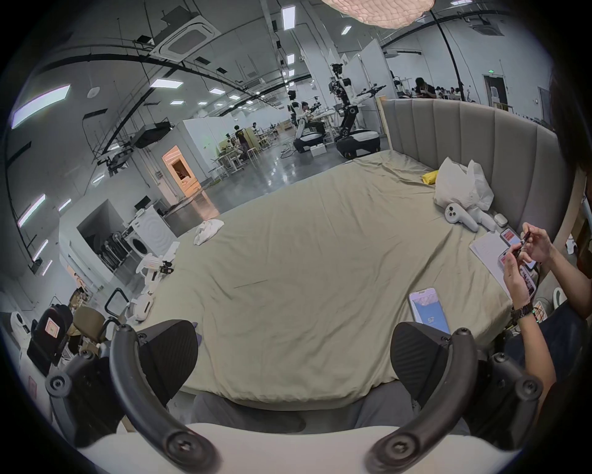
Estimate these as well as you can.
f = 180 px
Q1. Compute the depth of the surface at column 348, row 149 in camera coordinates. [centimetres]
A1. 239.3

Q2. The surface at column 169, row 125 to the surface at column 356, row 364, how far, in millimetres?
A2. 7822

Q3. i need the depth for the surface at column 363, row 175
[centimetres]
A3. 87.2

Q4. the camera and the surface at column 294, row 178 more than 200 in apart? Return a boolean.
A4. False

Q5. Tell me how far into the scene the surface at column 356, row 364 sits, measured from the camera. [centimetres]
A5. 28.6

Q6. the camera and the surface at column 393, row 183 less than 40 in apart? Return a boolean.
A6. True

